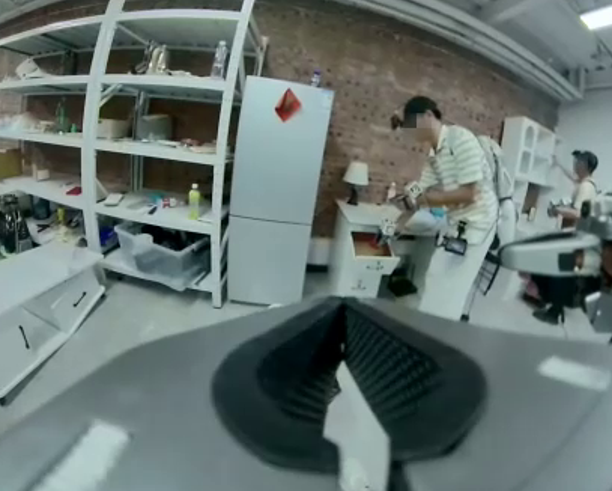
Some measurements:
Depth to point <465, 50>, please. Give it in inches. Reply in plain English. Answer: In this image, the depth of point <465, 50> is roughly 57.2 inches.
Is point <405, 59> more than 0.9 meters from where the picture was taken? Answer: Yes.
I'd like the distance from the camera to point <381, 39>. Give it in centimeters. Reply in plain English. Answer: In this image, the depth of point <381, 39> is roughly 143.4 centimeters.
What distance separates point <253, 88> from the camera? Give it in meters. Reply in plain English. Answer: From where the picture was taken, point <253, 88> is about 1.086 meters away.
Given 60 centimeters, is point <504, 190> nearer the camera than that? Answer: No.
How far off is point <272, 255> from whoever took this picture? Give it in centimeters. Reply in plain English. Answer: Point <272, 255> has a depth from the camera of 153.9 centimeters.
